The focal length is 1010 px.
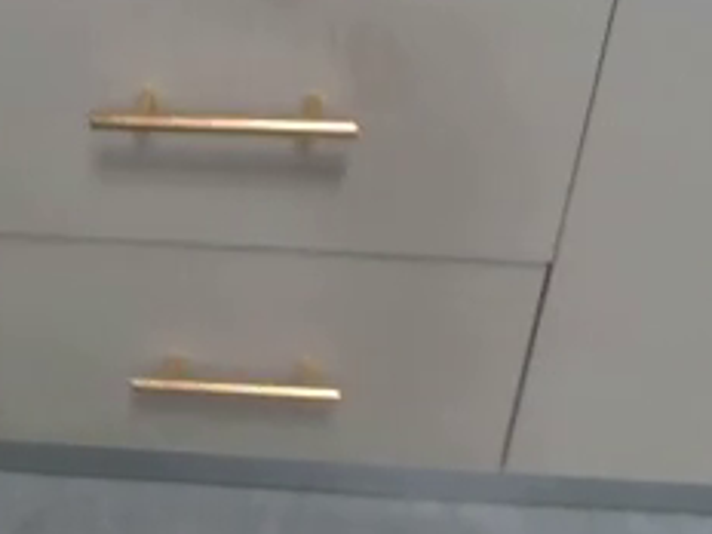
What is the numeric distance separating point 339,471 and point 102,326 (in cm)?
23.6

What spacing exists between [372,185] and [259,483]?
31.5 centimetres

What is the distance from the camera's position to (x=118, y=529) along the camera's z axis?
777 mm

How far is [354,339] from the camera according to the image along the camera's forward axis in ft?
2.298

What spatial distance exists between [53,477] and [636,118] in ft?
1.752

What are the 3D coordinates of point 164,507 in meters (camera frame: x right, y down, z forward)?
(-0.155, 0.193, 0.790)

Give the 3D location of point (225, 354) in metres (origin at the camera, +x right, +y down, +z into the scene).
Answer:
(-0.095, 0.063, 0.715)

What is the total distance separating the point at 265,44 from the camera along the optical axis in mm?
547

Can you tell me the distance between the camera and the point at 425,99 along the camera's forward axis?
1.871 ft

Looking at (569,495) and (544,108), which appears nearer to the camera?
(544,108)

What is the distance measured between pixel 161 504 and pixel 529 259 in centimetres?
36.0

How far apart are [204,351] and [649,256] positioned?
1.012 ft

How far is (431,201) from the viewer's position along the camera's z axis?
2.026 ft

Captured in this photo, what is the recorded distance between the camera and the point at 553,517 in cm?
80.1

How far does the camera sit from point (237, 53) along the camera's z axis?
1.810ft

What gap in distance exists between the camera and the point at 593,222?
0.626 metres

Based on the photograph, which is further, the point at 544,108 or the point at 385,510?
the point at 385,510

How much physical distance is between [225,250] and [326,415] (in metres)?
0.189

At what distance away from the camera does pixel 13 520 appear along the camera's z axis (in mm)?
781

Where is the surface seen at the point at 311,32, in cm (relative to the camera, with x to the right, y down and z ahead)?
(-2.5, -12.5, 54.2)
